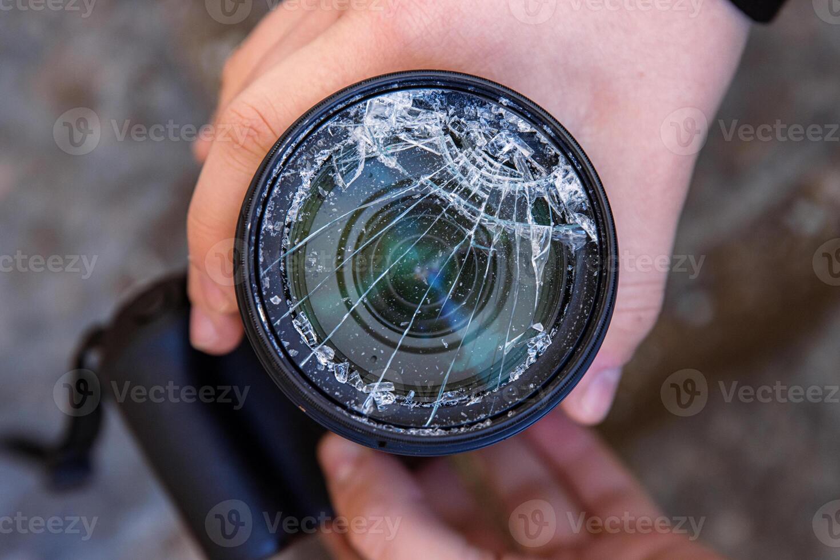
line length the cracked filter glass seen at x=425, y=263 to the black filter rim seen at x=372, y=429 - 3.5cm
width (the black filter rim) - 7.4cm
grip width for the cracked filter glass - 7.6cm
